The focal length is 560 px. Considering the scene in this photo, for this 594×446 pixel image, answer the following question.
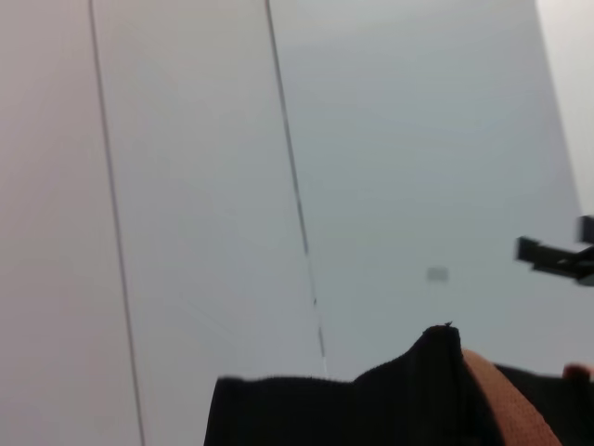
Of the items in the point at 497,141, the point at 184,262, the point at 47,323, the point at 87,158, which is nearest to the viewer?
the point at 47,323

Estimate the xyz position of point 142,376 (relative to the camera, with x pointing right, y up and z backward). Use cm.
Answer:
(-16.7, -17.0, -63.9)

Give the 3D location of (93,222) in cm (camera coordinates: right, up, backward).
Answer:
(-21.6, 0.3, -62.2)

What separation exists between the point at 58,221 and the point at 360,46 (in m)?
0.605

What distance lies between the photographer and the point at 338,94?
98.4cm

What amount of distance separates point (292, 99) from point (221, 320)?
447 mm

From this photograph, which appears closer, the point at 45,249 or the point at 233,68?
the point at 45,249

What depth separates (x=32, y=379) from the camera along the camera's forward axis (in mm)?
521

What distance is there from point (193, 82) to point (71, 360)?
452 millimetres

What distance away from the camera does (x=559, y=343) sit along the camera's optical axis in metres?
0.809

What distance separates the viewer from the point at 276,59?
3.406 feet

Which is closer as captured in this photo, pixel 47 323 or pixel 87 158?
pixel 47 323

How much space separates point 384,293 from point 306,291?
136 mm

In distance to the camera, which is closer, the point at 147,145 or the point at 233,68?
the point at 147,145

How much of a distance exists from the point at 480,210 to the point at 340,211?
0.755 ft

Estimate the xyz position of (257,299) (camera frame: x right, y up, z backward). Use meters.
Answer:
(-0.051, -0.113, -0.857)

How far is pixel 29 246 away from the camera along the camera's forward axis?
548 millimetres

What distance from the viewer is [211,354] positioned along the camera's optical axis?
0.743 meters

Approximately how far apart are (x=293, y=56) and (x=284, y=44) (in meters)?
0.031

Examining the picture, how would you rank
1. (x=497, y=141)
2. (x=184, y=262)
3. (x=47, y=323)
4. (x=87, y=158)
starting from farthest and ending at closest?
1. (x=497, y=141)
2. (x=184, y=262)
3. (x=87, y=158)
4. (x=47, y=323)

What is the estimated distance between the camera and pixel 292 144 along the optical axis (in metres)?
1.022

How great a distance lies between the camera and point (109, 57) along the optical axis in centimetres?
71.0

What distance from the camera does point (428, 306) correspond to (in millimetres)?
895
